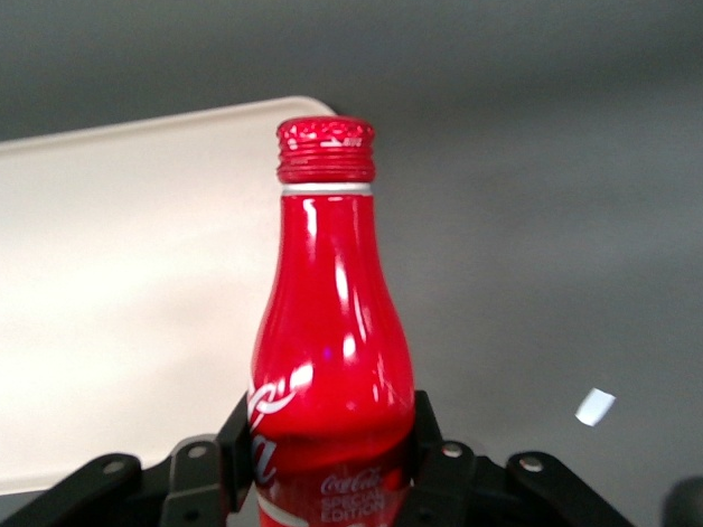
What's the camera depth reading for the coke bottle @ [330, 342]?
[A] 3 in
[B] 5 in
B

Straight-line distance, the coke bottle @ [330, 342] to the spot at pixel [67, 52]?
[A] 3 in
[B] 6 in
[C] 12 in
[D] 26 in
C

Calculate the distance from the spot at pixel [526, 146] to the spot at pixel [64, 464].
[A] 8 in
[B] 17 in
B

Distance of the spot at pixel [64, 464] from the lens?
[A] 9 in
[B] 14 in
B

